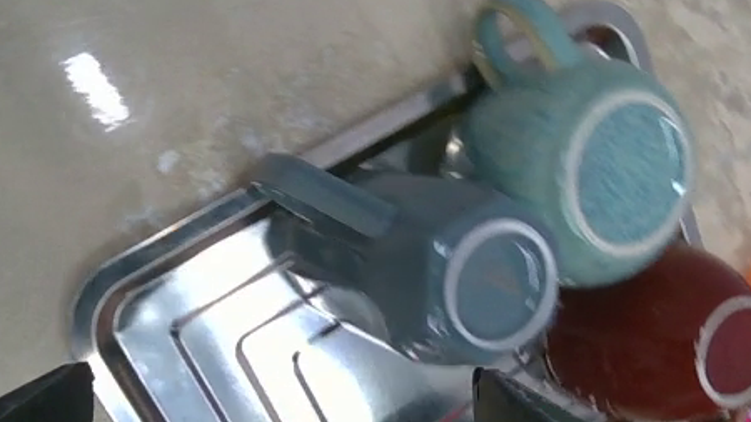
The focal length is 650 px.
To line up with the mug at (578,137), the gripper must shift right.
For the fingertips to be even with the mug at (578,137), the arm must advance 14 cm.
